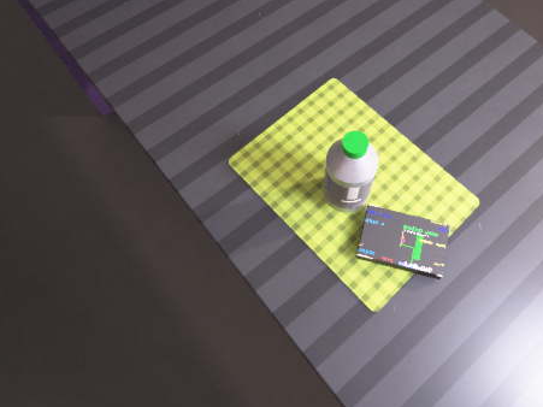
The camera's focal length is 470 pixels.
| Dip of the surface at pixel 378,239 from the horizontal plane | 0 deg |
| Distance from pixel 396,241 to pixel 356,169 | 12.7 cm |
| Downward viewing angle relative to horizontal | 68 deg |
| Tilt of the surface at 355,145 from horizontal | 0 deg |
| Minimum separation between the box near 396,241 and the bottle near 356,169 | 0.6 cm |
